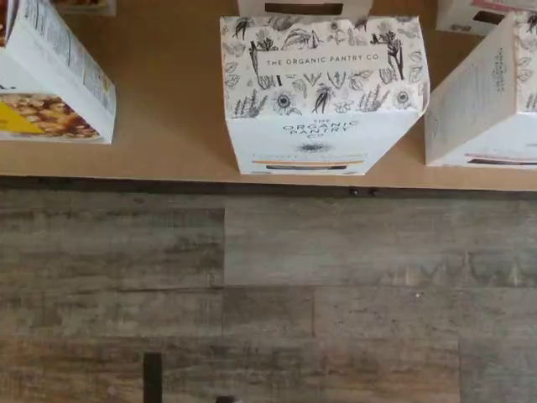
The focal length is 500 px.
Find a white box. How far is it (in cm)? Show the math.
Pixel: (323, 92)
Edges: (224, 95), (428, 95)
Span in pixels = 428 - 224 = 204 px
True span ≈ 12.2 cm
Distance from the camera = focal length × true span / span in pixels = 500 × 12.2 / 204 = 29.9 cm
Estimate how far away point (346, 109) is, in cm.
30.3
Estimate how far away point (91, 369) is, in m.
0.524
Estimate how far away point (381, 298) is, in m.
0.537
